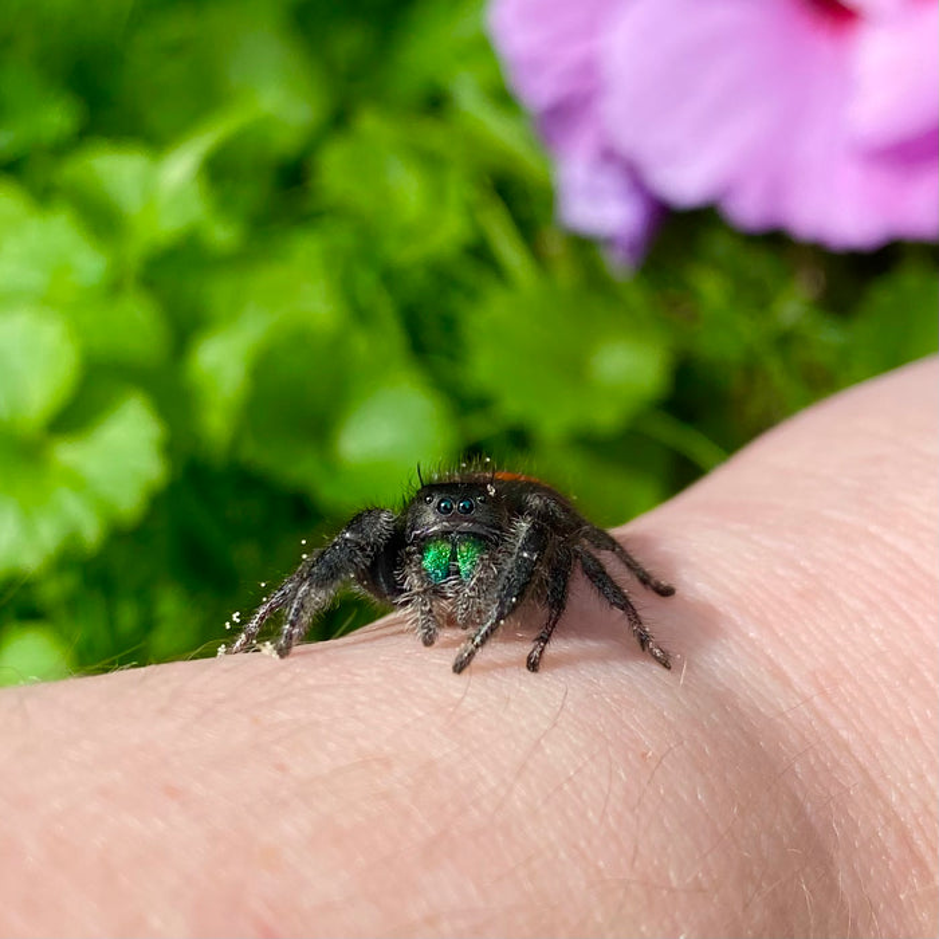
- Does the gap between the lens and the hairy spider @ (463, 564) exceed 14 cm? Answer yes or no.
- No
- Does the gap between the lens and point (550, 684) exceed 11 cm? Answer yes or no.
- No
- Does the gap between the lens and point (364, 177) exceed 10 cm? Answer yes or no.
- Yes
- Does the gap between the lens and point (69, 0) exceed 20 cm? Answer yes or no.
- No
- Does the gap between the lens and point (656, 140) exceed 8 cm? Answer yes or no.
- Yes
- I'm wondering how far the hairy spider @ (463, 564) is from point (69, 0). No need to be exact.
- The distance is about 6 cm.
